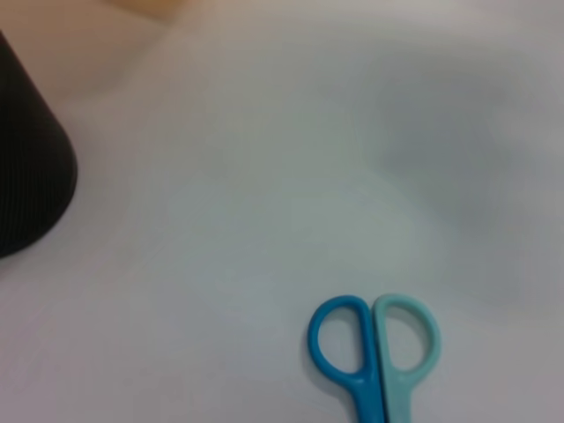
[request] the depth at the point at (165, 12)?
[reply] 274 millimetres
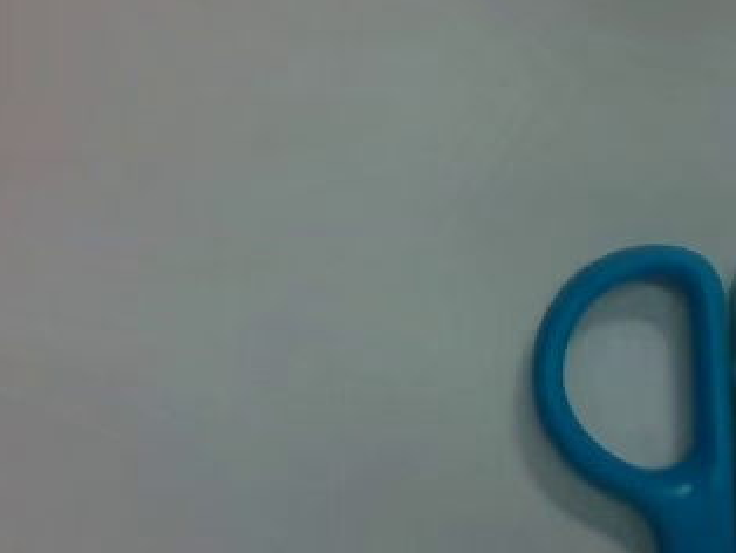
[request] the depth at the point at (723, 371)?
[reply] 192 millimetres
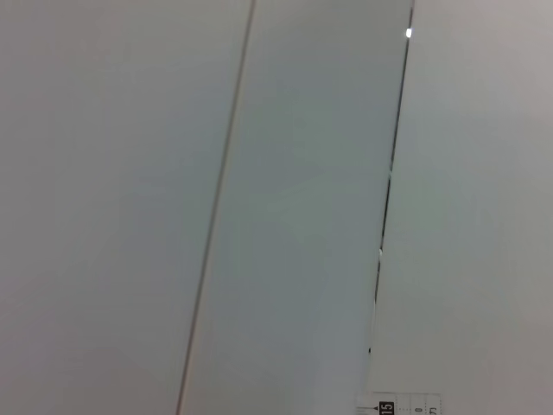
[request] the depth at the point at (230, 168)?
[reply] 451 millimetres
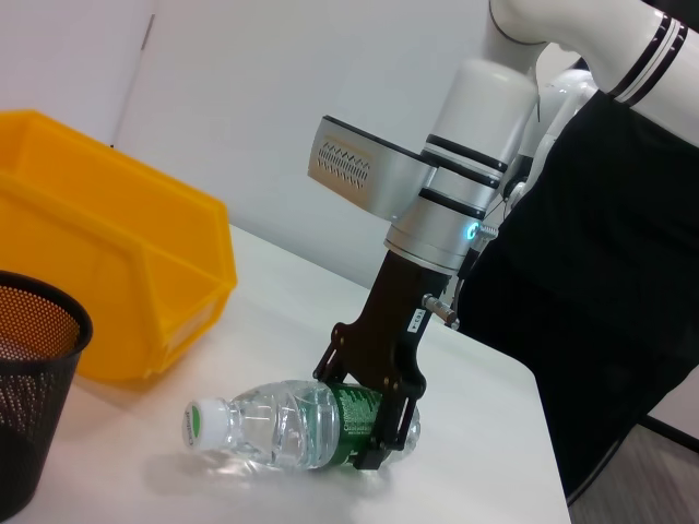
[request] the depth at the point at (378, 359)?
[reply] 464 millimetres
